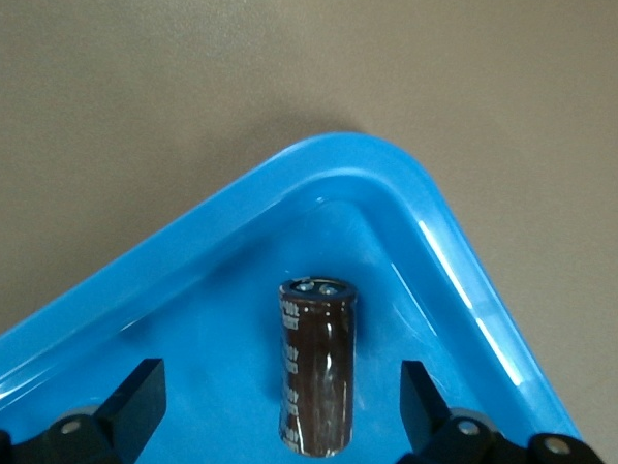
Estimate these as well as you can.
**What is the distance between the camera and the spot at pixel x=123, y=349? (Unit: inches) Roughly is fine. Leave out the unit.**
7

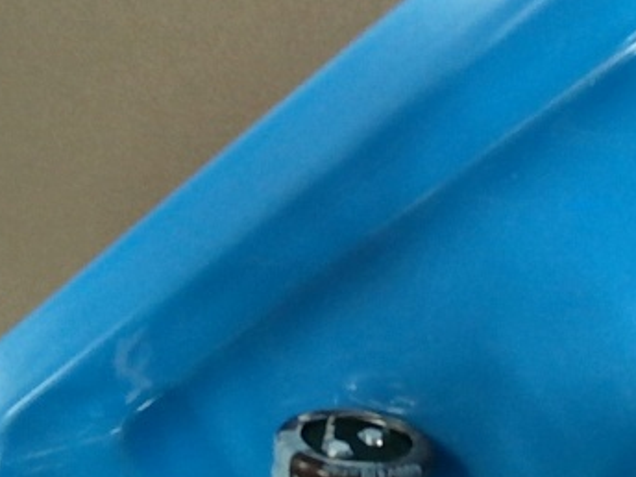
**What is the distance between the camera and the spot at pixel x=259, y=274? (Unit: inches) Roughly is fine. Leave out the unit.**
5

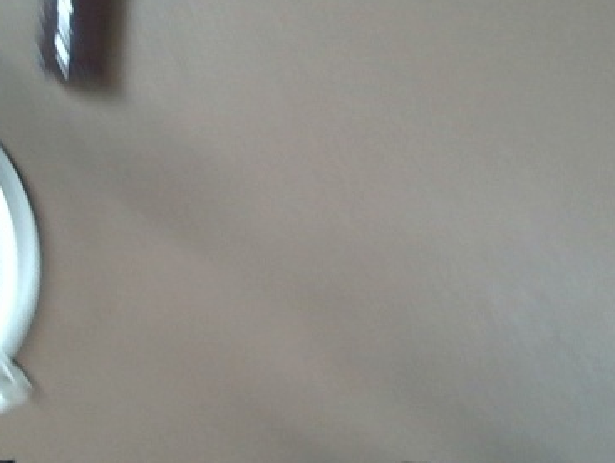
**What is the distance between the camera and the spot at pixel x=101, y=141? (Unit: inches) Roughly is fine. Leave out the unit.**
11

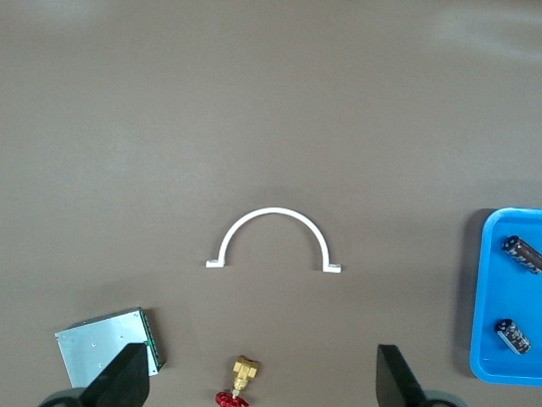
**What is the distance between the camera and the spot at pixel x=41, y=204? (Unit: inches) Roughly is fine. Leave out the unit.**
24

